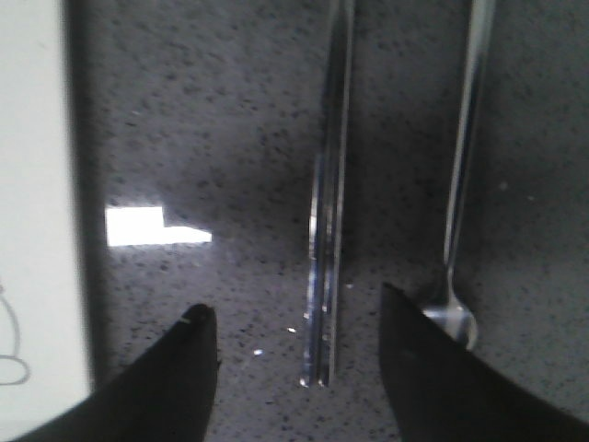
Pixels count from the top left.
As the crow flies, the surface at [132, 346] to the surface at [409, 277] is 12 cm.
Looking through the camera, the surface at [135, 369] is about 8 cm away.
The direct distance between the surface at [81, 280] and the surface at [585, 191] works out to 20 cm.
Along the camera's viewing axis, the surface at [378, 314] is 19 cm out.
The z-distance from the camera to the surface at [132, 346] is 19 cm.
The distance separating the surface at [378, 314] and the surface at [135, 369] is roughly 13 cm.
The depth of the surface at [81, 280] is 18 cm.
